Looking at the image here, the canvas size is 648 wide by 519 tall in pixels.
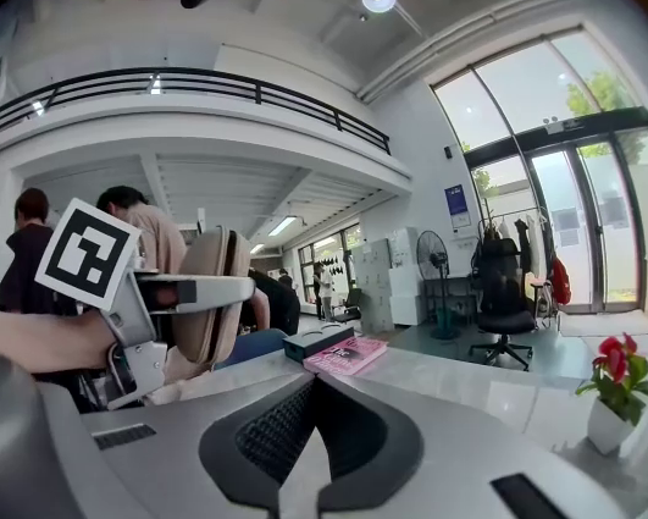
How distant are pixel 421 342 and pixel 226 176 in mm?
3519

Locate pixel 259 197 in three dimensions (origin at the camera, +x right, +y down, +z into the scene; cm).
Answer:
(-115.8, -114.1, 318.3)

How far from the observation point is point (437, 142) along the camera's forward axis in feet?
9.141

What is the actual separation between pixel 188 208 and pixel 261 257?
2474 mm

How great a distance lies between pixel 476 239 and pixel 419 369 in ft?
9.986

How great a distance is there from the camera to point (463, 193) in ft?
8.484

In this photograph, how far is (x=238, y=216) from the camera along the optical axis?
3737 millimetres

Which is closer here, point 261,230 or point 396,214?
point 396,214

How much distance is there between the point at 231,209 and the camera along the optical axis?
333.4 centimetres

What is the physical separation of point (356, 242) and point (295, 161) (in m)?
2.969

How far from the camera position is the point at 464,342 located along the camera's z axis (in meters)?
1.804

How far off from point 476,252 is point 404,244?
3.891ft

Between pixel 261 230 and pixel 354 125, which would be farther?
pixel 261 230

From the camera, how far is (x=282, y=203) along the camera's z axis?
319.6 cm

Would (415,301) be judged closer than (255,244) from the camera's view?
Yes

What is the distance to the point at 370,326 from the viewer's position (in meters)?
3.551

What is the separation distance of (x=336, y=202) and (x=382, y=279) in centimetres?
195.4

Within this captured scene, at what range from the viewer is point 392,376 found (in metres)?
0.427

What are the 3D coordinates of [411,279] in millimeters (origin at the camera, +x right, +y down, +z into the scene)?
(1457, 304, 2878)

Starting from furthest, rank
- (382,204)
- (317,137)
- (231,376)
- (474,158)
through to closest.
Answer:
1. (382,204)
2. (474,158)
3. (317,137)
4. (231,376)

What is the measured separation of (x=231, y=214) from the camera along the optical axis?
355.5cm

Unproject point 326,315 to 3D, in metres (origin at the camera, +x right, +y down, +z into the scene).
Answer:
(0.057, 1.275, 4.050)

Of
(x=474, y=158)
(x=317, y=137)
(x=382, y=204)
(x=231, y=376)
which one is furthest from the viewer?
(x=382, y=204)
